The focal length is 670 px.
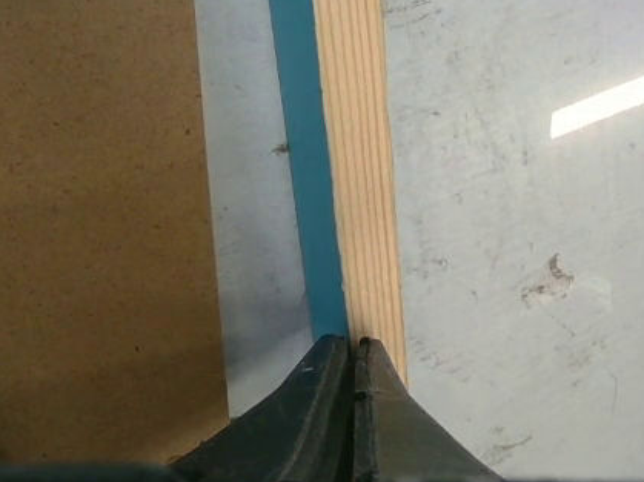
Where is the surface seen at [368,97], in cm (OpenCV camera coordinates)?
(1.0, -3.1, 14.7)

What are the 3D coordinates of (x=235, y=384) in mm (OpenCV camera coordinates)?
(-20, 34, 158)

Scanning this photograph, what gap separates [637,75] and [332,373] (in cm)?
14.0

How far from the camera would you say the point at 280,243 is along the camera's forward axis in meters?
0.16

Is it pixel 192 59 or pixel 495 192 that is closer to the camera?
pixel 192 59

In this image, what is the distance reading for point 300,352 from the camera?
16.6 centimetres

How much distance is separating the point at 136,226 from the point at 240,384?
47 millimetres

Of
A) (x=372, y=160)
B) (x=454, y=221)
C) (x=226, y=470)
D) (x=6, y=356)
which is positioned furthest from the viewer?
(x=454, y=221)

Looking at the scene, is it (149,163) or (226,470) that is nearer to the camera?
(226,470)

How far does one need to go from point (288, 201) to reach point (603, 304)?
12.2 cm

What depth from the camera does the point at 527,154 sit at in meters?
0.18

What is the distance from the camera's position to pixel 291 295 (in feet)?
0.53

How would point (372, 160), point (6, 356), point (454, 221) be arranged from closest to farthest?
point (6, 356) < point (372, 160) < point (454, 221)

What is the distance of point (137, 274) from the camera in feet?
0.46

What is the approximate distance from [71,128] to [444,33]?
87 mm

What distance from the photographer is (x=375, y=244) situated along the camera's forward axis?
0.511 ft

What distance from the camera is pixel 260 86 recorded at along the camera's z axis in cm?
14.5

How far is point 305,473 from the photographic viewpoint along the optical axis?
0.08 m

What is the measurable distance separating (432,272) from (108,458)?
9.1 cm

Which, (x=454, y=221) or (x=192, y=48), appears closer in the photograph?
(x=192, y=48)

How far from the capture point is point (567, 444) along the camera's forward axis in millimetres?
226

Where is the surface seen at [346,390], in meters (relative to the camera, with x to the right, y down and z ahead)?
(0.005, 0.028, 0.122)
